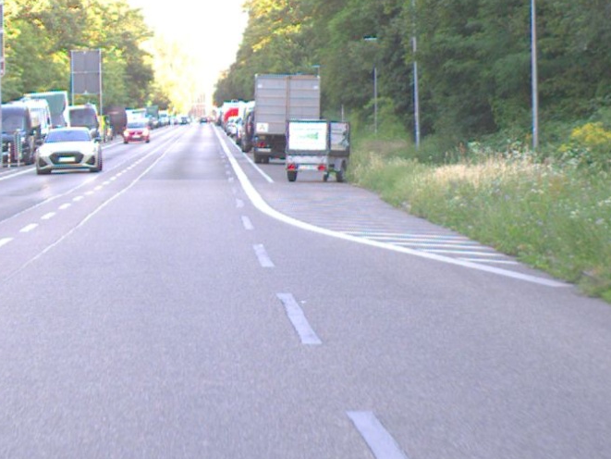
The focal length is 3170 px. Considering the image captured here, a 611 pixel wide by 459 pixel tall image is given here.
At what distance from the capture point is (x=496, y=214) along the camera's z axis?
45592 mm

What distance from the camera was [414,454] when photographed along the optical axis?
1544 centimetres

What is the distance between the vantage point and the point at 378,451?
15.5m

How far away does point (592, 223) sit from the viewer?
34.2m

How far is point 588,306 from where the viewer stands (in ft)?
94.9
